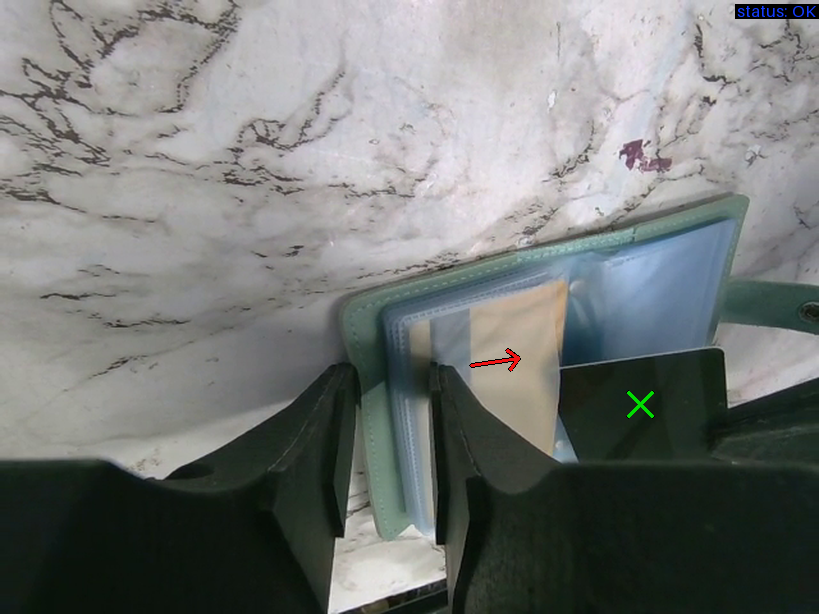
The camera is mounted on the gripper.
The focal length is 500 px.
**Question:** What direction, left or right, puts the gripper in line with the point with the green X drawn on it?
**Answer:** I'd say right.

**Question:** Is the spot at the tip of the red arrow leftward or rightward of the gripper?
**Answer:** Should be right.

